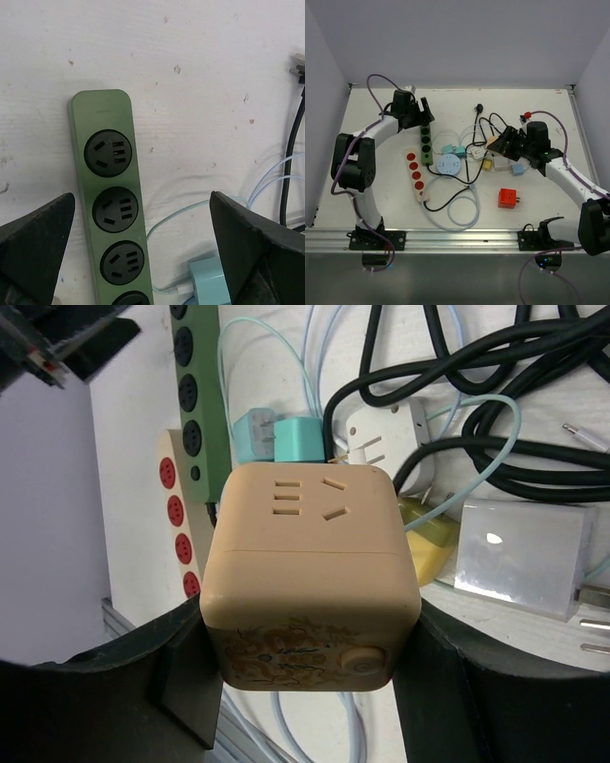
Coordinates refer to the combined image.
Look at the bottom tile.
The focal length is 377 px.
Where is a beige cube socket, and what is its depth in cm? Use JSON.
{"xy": [309, 562], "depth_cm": 9.6}
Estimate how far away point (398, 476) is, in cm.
21.9
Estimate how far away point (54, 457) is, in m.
0.668
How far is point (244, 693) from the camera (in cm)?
44.0
